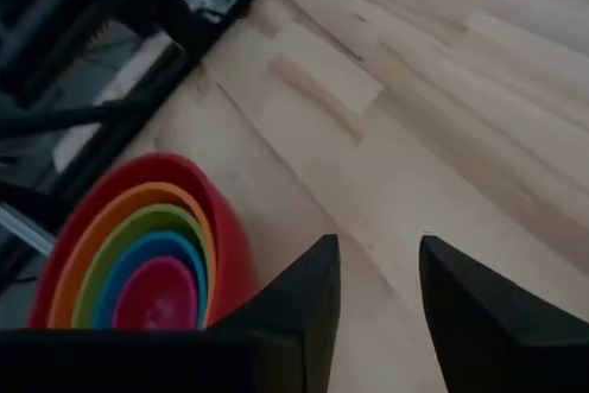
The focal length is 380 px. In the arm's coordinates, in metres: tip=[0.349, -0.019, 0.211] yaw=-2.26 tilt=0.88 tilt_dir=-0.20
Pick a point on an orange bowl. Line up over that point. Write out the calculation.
Orange bowl: pixel (153, 192)
Spot straight below the gripper: (501, 305)
Offset right in the picture: about -0.302 m
Offset up in the picture: about 0.112 m
Picture right, in the arm's axes = (cos(yaw), sin(yaw)) = (cos(-2.26), sin(-2.26)) = (-0.636, -0.772)
Picture up, in the arm's axes = (-sin(yaw), cos(yaw)) = (0.772, -0.636)
Move = offset right * picture right + offset up * picture up = -0.302 * (-0.636, -0.772) + 0.112 * (0.772, -0.636) = (0.279, 0.162) m
Target = tip + move = (0.349, -0.019) + (0.279, 0.162) = (0.628, 0.143) m
Distance to move = sqrt(0.279^2 + 0.162^2) = 0.323 m
Lined up to begin with (within 0.02 m)? 0.323 >= 0.02, so no
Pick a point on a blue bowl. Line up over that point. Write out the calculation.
Blue bowl: pixel (162, 243)
Spot straight below the gripper: (501, 305)
Offset right in the picture: about -0.304 m
Offset up in the picture: about 0.064 m
Picture right, in the arm's axes = (cos(yaw), sin(yaw)) = (cos(-2.26), sin(-2.26)) = (-0.636, -0.772)
Picture up, in the arm's axes = (-sin(yaw), cos(yaw)) = (0.772, -0.636)
Move = offset right * picture right + offset up * picture up = -0.304 * (-0.636, -0.772) + 0.064 * (0.772, -0.636) = (0.243, 0.194) m
Target = tip + move = (0.349, -0.019) + (0.243, 0.194) = (0.592, 0.175) m
Distance to move = sqrt(0.243^2 + 0.194^2) = 0.311 m
Lined up to begin with (within 0.02 m)? 0.311 >= 0.02, so no
